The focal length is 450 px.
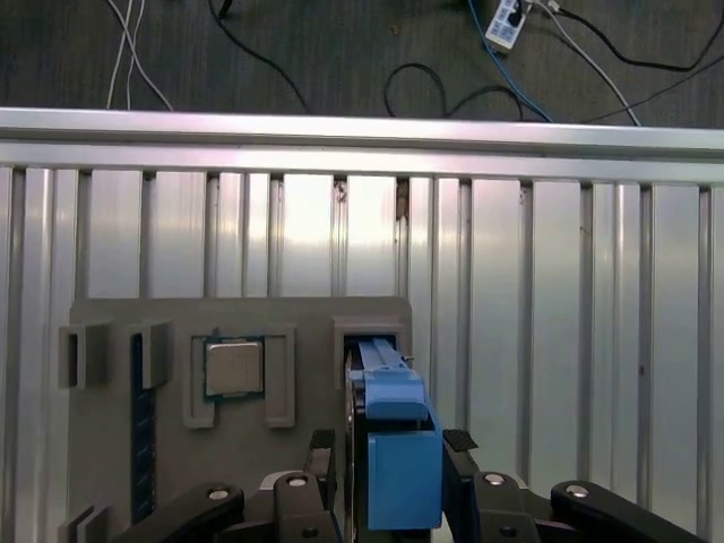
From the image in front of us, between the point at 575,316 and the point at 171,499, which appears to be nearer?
the point at 171,499

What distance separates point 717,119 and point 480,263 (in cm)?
130.3

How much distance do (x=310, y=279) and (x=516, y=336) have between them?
0.136 metres

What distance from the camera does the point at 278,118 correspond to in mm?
282

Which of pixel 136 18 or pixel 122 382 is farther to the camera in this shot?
pixel 136 18

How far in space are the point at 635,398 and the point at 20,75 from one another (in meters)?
1.431

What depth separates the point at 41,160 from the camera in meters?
0.277

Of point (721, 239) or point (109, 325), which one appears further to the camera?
point (721, 239)

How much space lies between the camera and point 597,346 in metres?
0.289

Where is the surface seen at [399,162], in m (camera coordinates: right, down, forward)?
(0.026, -0.073, 0.286)

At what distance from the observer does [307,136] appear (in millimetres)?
282

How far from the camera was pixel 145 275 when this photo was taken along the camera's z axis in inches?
11.02

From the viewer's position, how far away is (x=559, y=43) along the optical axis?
115.1cm

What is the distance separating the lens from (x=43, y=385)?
0.903ft

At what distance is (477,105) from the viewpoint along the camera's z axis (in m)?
1.139

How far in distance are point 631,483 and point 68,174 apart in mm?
408

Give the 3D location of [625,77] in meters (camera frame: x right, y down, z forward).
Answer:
(0.695, -0.521, 1.160)
